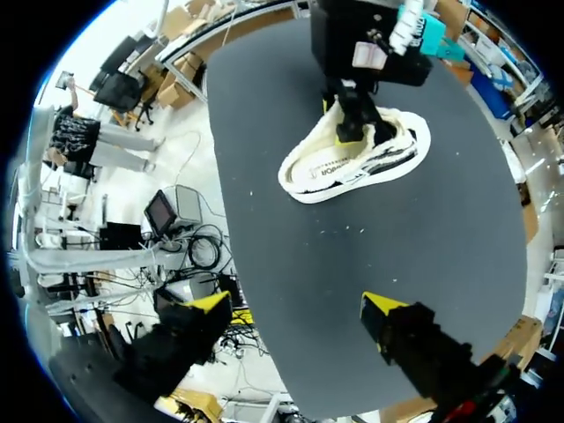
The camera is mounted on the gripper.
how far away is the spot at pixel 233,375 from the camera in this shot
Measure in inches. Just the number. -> 42.6
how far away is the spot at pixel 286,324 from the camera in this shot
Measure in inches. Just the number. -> 11.1
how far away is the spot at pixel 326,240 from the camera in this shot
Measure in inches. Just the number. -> 11.0
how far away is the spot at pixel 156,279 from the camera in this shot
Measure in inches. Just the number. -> 34.4
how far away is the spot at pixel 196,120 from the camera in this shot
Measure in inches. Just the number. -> 50.3
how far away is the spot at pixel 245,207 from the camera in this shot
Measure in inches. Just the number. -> 12.3
